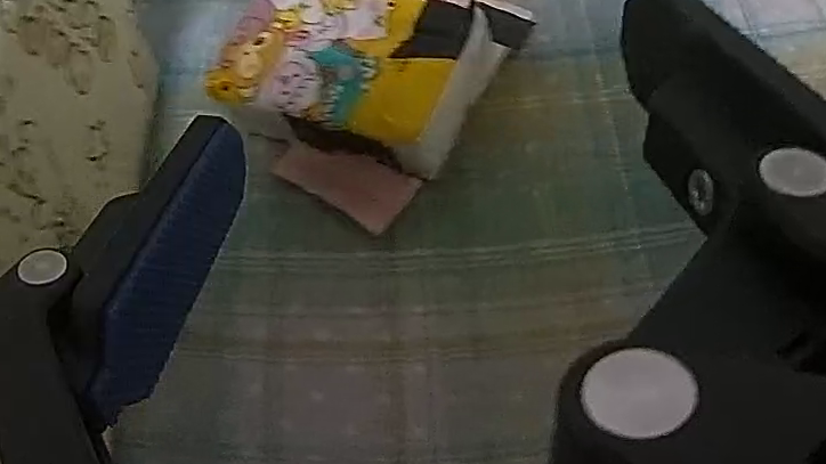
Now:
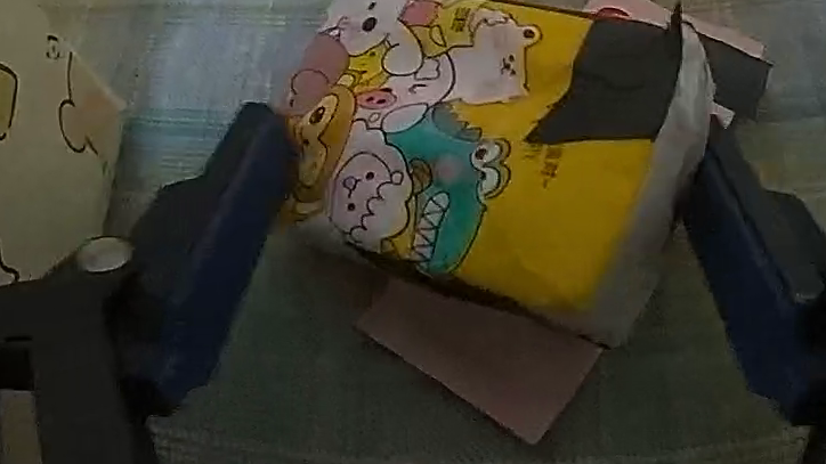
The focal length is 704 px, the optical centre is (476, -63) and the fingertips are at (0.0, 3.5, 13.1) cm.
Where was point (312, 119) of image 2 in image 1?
[254, 43]
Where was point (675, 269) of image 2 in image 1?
[472, 135]
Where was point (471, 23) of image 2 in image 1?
out of view
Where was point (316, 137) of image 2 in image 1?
[256, 52]
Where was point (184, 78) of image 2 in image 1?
[166, 42]
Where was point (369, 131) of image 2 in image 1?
[296, 52]
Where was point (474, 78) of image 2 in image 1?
[357, 26]
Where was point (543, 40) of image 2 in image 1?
[399, 8]
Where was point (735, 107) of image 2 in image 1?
[511, 46]
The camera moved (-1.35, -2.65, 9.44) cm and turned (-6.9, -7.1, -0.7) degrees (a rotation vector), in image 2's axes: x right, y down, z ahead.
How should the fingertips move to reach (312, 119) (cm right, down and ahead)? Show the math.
In image 1: (254, 43)
Lens distortion: small
Corrected for the turn = (254, 43) rotated by (6.9, 7.1, 0.7) degrees = (348, -47)
Parallax in y = -47 − 119 = -166 px
Pixels from centre = -47 − (-63) = 16 px
Depth = (focal length × move down − pixels from centre × move ahead) / parallax = (704 × (-2.65) − 16 × 9.44) / (-166) = (-1865.6 − 151.04) / (-166) = -2016.64 / (-166) = 12.1 cm
Right of the camera ≈ -3.0 cm
Down from the camera ≈ 3.3 cm
Offset = (right, down, depth) − fingertips = (-3.0, 3.3, 12.1) − (0.0, 3.5, 13.1) = (-3.0, -0.2, -1.0) cm
Would closing now pinch that exact spot? maybe
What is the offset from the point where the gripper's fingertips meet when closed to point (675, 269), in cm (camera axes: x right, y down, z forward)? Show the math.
In image 1: (472, 135)
Lens distortion: too large to triangulate
Estimated depth ≈ 11.9 cm
Right of the camera ≈ 3.8 cm
Down from the camera ≈ 6.3 cm
Offset = (right, down, depth) − fingertips = (3.8, 6.3, 11.9) − (0.0, 3.5, 13.1) = (3.8, 2.8, -1.2) cm
Would closing now pinch that exact spot? no
